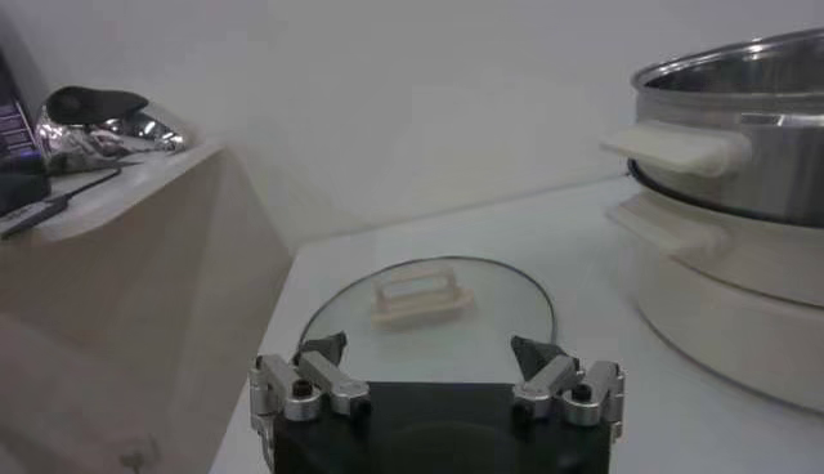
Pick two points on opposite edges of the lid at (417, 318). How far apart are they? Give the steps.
True size ~ 27.9 cm
Edge pixels: (315, 316), (553, 321)
Apparent size = sqrt((553 - 315)**2 + (321 - 316)**2) = 238 px
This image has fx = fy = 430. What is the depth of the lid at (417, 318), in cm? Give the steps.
Depth = focal length * true size / apparent size = 430 * 27.9 / 238 = 50.4 cm
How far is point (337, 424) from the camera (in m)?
0.138
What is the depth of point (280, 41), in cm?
60.9
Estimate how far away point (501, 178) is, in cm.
71.7
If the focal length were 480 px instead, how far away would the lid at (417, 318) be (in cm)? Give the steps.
Depth = focal length * true size / apparent size = 480 * 27.9 / 238 = 56.3 cm
